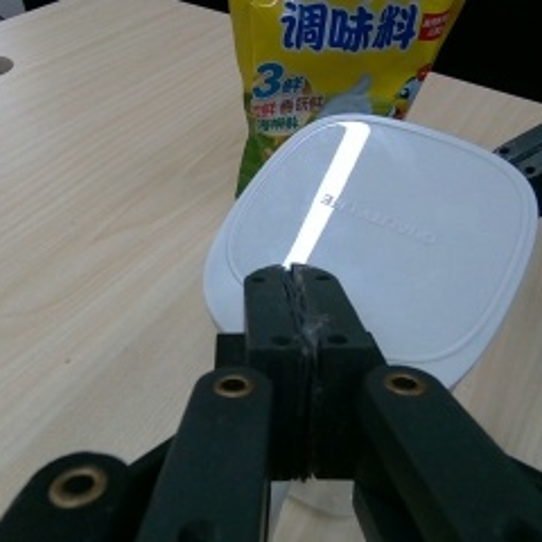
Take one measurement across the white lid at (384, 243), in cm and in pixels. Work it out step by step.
Actual span ≈ 8.4 cm
Opposite edges: (233, 207), (521, 276)
Span in the image = √((521 − 233)² + (276 − 207)²) = 296 px
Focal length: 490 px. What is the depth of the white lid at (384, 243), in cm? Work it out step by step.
Depth = focal length × actual span / span in the image = 490 × 8.4 / 296 = 13.9 cm
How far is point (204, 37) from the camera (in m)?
0.527
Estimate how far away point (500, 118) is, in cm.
43.2
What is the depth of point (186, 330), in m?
0.256
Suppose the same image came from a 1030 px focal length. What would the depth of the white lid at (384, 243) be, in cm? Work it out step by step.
Depth = focal length × actual span / span in the image = 1030 × 8.4 / 296 = 29.2 cm
